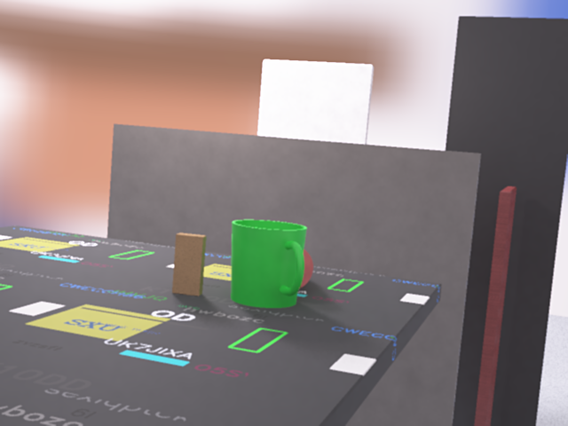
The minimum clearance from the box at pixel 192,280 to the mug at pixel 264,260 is 0.035 meters.
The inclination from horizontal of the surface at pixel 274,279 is 86°.
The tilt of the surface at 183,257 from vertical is 0°.
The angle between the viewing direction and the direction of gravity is 84°.
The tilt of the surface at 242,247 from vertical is 3°.
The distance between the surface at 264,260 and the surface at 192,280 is 0.109 meters.
